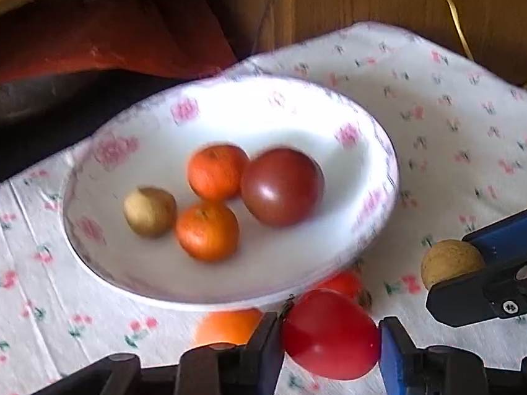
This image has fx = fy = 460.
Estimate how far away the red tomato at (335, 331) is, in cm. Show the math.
Actual size ≈ 2.7 cm
Edges: (311, 373), (353, 302)
Size in pixels = √((353 - 311)² + (373 - 302)²) = 82 px
Distance = focal length × actual size / size in pixels = 460 × 2.7 / 82 = 15.1 cm
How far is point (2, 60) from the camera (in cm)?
30.0
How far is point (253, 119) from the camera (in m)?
0.300
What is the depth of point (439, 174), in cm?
28.3
